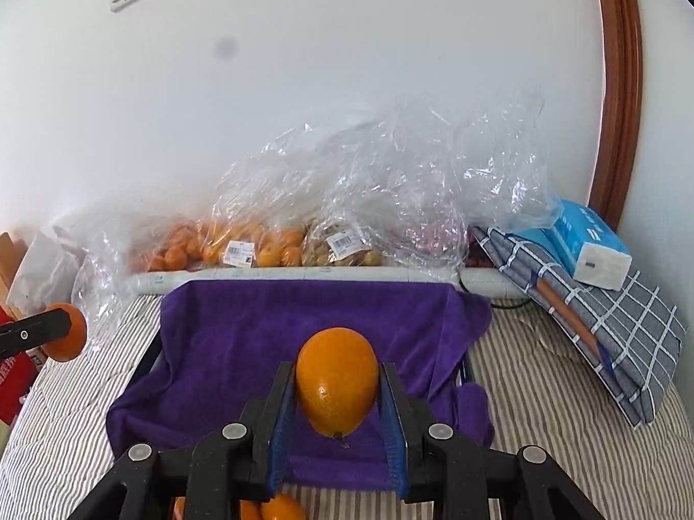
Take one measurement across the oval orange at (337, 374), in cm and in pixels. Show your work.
Actual span ≈ 4.3 cm
Opposite edges: (337, 327), (337, 438)
Span in pixels = 438 - 327 = 111 px
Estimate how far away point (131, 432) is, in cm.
23.2
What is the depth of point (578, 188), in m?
0.44
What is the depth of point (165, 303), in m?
0.36
